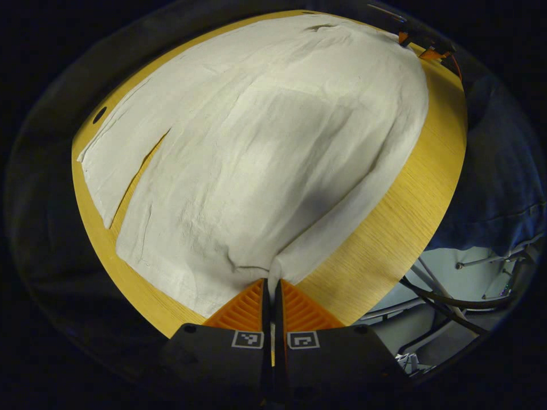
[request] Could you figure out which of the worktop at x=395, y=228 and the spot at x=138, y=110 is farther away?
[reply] That would be the spot at x=138, y=110.
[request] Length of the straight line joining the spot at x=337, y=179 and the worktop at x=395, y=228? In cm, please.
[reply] They're about 6.9 cm apart.
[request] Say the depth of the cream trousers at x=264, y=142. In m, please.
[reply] Roughly 0.149 m from the viewpoint.
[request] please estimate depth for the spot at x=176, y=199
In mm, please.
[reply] About 152 mm.
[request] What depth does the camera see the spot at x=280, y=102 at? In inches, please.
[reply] I'd estimate 6.1 in.
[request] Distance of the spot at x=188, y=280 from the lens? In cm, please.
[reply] Roughly 14.0 cm from the viewpoint.
